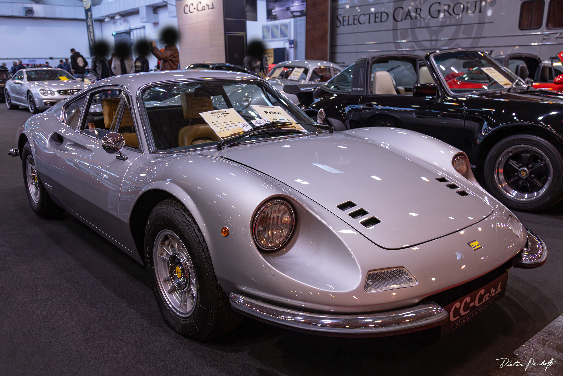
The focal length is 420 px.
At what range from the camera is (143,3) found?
1032 inches

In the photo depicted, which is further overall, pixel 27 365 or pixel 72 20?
pixel 72 20

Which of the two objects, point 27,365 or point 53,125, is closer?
point 27,365

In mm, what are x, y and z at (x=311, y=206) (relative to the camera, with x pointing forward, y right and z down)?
(1638, 118, 73)

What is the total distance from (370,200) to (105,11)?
34.0 m

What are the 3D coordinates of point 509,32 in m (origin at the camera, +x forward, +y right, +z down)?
(7.22, 3.90, -2.66)

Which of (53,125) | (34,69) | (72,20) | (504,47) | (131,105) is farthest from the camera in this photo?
(72,20)

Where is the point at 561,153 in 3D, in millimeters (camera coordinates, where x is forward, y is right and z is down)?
(3379, 2244, -279)

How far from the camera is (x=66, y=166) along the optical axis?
2660mm

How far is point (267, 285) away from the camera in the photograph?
150cm

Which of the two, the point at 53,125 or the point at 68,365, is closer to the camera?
the point at 68,365

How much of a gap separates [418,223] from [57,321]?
1794 millimetres

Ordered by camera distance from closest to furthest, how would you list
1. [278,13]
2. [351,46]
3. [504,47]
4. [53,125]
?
[53,125], [504,47], [351,46], [278,13]

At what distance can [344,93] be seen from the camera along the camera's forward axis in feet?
15.7

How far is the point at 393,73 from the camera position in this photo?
19.9 feet

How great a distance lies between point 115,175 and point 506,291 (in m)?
2.22

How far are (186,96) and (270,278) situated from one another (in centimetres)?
147

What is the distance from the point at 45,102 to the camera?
1041 centimetres

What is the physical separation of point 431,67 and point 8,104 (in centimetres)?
1319

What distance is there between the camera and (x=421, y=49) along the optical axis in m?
8.41

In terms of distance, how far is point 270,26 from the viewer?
1914 centimetres

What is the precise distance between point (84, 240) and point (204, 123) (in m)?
1.42

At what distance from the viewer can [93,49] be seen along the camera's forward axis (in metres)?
12.8
